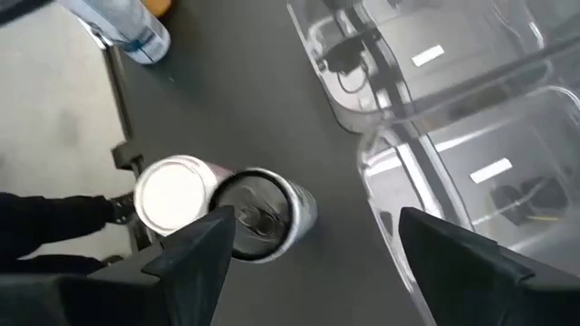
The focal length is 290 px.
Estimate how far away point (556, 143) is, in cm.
29.2
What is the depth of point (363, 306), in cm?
30.1
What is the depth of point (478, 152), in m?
0.303
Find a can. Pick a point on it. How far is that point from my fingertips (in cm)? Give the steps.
Where the fingertips would meet: pixel (319, 214), depth: about 10.9 cm
Can: pixel (273, 203), depth: about 18.6 cm
Ahead = object depth - fingertip depth = 18.6 - 10.9 = 7.7 cm
Right of the fingertips: about -2.2 cm
Down from the fingertips: about 0.6 cm
Straight-line distance = sqrt(ahead^2 + right^2 + down^2) = sqrt(7.7^2 + (-2.2)^2 + 0.6^2) = 8.0 cm
